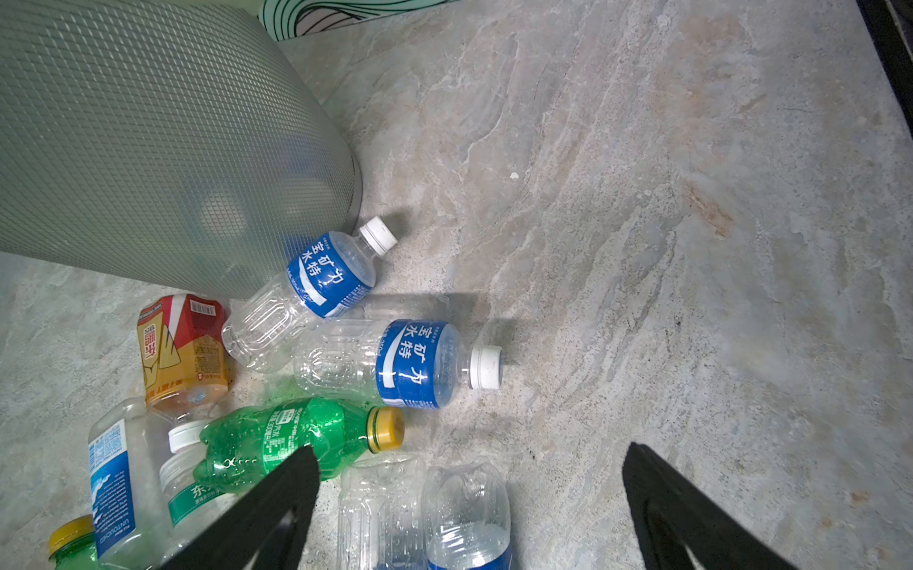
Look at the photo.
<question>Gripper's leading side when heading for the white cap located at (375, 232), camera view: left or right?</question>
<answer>Left</answer>
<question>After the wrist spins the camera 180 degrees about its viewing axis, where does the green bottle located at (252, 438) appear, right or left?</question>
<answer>Right</answer>
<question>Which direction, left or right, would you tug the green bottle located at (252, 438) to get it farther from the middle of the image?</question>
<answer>Left</answer>
